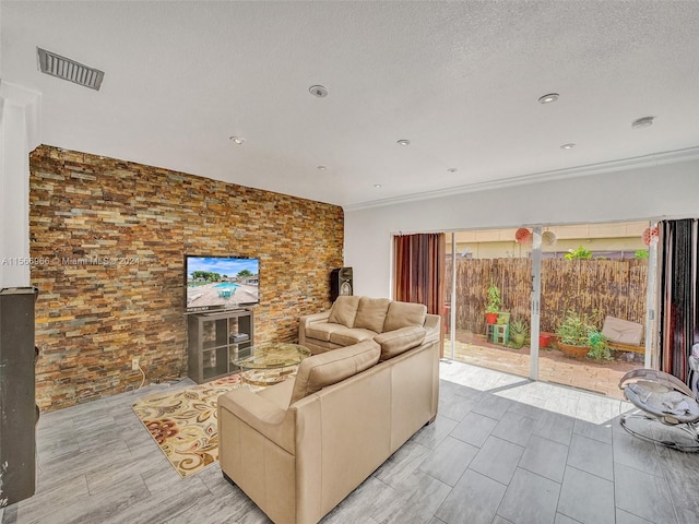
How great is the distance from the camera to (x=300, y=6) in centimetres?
133

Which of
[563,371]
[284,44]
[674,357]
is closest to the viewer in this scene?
[284,44]

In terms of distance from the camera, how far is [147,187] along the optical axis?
11.7 feet

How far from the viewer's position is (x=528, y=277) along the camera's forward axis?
409 centimetres

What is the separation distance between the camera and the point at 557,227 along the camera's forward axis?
386 centimetres

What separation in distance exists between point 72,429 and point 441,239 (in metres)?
4.88

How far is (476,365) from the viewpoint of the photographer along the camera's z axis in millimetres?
4516

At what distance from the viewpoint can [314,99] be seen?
2088mm

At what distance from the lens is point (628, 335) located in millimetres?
3490

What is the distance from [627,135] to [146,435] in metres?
4.97

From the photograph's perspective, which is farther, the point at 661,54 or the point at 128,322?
the point at 128,322

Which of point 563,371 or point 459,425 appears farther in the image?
point 563,371

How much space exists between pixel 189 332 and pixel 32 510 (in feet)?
7.00

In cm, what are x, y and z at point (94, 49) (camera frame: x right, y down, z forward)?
(-138, -115, 161)

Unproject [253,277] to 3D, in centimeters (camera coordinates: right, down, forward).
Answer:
(-142, 24, 445)

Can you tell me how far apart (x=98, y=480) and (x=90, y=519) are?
36 cm

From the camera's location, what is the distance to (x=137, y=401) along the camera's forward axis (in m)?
3.17

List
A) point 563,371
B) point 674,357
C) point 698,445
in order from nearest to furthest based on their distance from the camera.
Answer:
point 698,445 → point 674,357 → point 563,371

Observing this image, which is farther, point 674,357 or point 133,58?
point 674,357

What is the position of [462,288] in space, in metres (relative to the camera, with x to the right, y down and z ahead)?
(1.79, 0.42, 4.72)

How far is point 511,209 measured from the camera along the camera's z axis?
4117mm

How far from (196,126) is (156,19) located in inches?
45.8

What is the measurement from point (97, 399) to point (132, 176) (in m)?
2.48
